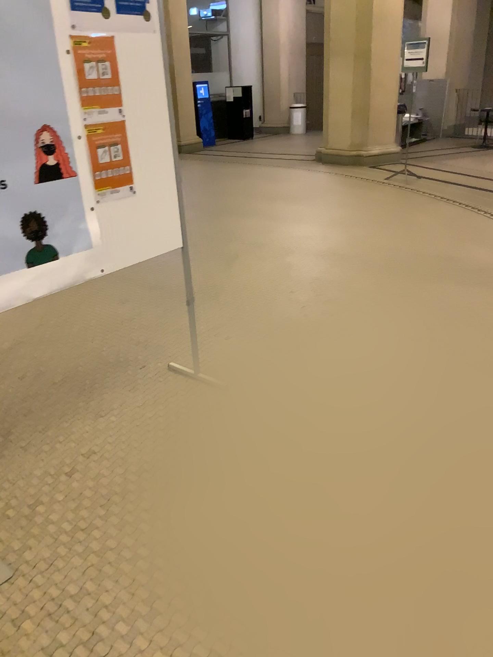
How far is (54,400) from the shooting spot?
278cm

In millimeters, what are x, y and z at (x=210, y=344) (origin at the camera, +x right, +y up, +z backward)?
(-211, -137, -3293)

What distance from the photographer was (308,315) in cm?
362

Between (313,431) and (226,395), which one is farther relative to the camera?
(226,395)

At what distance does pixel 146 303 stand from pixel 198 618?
8.62 feet

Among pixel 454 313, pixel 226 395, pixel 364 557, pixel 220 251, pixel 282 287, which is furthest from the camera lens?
pixel 220 251

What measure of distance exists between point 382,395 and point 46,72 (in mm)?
2010

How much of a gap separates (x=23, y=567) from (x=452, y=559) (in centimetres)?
141

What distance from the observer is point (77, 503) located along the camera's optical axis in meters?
2.07

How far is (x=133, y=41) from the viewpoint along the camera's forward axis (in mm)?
2133

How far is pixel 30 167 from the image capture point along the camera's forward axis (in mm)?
1897

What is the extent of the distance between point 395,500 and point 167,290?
2.63 metres

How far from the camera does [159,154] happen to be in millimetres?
2385

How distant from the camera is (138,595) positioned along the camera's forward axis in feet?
5.54

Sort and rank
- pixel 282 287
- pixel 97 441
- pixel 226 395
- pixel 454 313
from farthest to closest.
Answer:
pixel 282 287 > pixel 454 313 > pixel 226 395 > pixel 97 441

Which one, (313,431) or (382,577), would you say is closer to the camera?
(382,577)

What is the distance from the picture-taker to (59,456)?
7.68 feet

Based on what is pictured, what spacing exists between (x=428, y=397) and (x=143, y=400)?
141cm

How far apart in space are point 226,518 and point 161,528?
232 mm

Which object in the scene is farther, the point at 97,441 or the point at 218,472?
the point at 97,441

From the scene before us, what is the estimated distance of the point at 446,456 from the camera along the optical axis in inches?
87.8

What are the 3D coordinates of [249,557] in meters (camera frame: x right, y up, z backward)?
(0.01, -0.78, -1.81)

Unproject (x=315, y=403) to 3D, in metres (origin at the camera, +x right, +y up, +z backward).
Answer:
(0.34, -0.40, -2.65)
